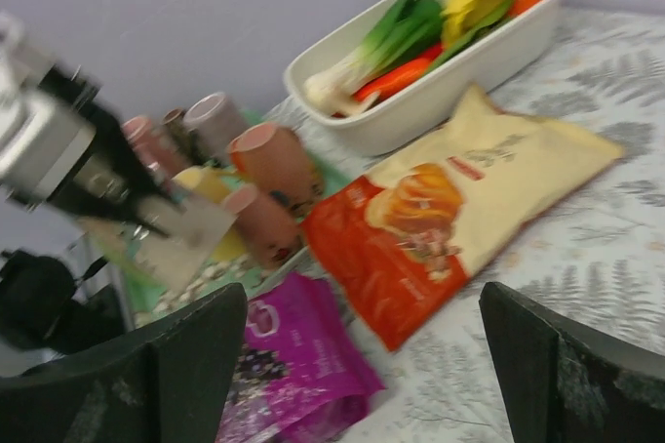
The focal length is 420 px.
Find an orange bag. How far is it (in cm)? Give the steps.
Position in the image: (409, 231)
Opposite edges: (344, 287), (541, 118)
Size in the image = √((541 - 344)² + (287 - 118)²) = 260 px
Physical size ≈ 27.5 cm
Distance from the camera = focal length × physical size / size in the image = 420 × 27.5 / 260 = 44.4 cm
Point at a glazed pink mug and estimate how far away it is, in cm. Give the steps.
Position in the image: (265, 223)
Opposite edges: (236, 189), (288, 259)
Size in the image = √((288 - 236)² + (259 - 189)²) = 87 px
Physical size ≈ 9.4 cm
Distance from the camera = focal length × physical size / size in the image = 420 × 9.4 / 87 = 45.4 cm
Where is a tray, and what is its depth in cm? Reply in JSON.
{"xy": [153, 302], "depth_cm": 54.0}
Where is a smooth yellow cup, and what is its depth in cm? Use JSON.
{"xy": [199, 180], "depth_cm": 47.7}
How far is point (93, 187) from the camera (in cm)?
26.5
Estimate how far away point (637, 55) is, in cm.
48.3
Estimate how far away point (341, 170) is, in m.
0.56
